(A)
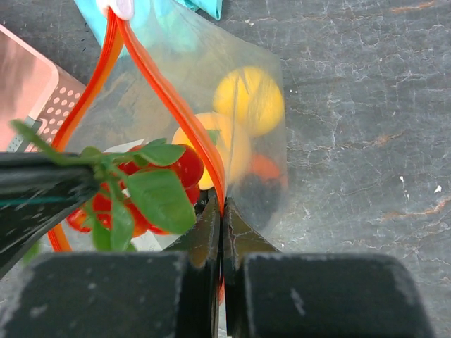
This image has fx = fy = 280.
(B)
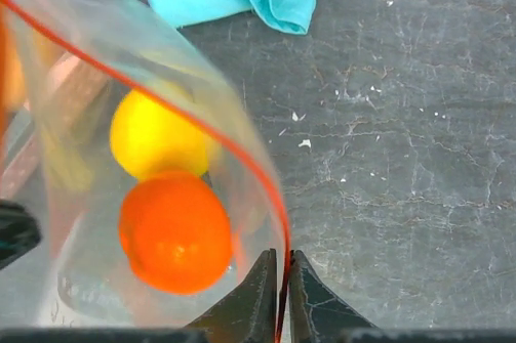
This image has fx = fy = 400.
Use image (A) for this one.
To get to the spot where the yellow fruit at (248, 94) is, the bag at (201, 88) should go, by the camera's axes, 2.5in to the right, 0.5in down and 0.4in back.
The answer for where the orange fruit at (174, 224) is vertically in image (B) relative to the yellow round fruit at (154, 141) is down.
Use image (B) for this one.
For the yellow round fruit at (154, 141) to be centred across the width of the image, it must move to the right.
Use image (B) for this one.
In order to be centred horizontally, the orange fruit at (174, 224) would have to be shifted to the right.
